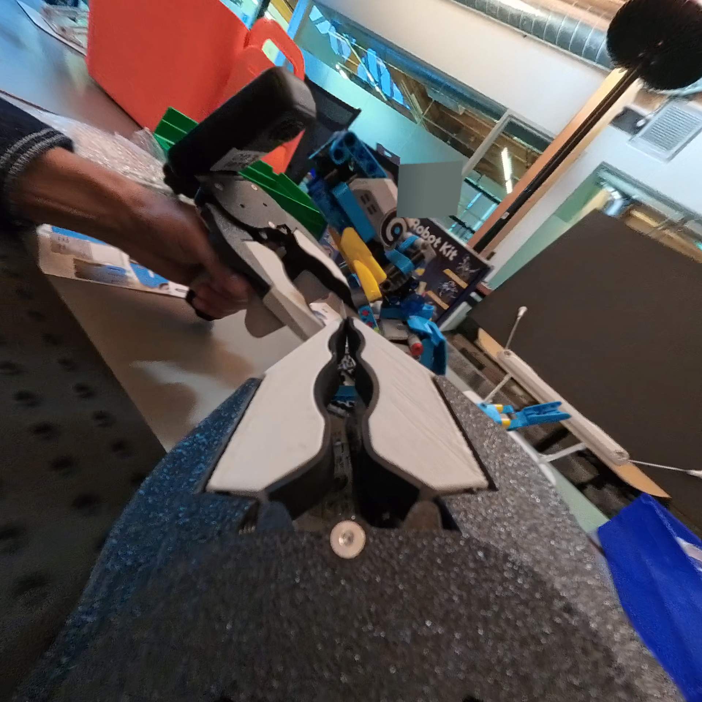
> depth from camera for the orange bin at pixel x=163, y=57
about 556 mm
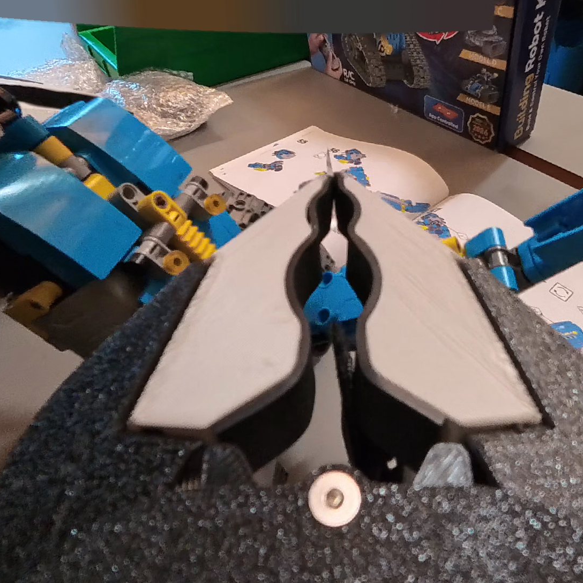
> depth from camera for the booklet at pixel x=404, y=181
about 327 mm
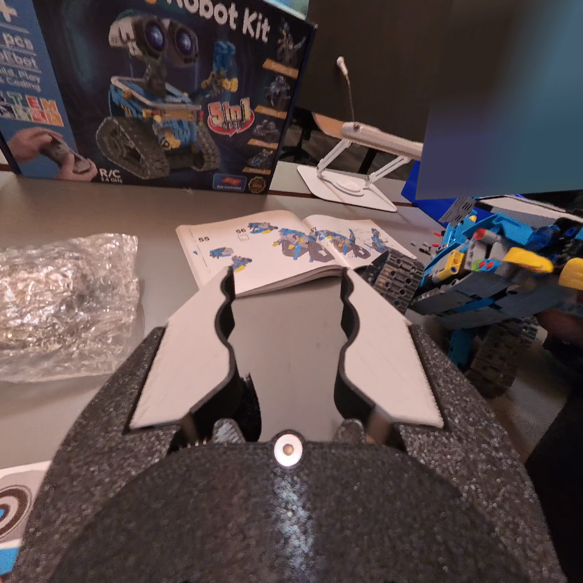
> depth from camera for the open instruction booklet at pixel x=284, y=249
about 306 mm
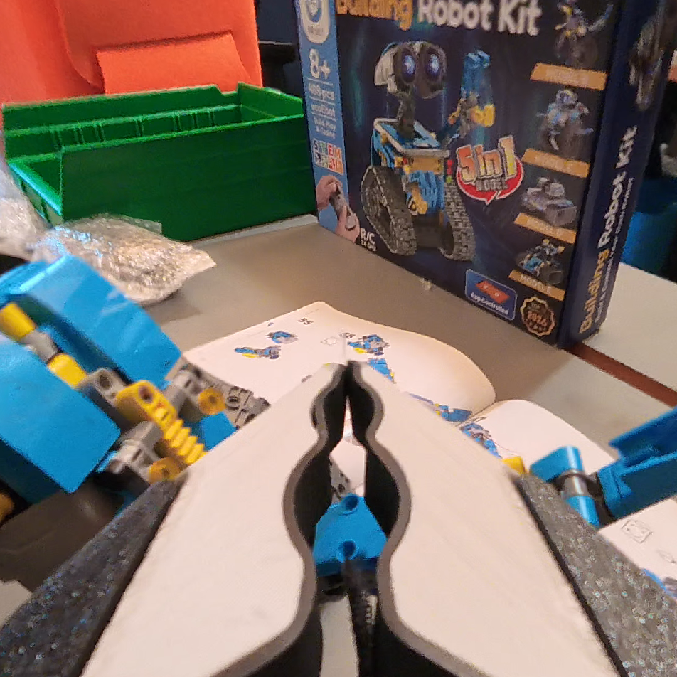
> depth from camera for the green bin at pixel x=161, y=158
about 552 mm
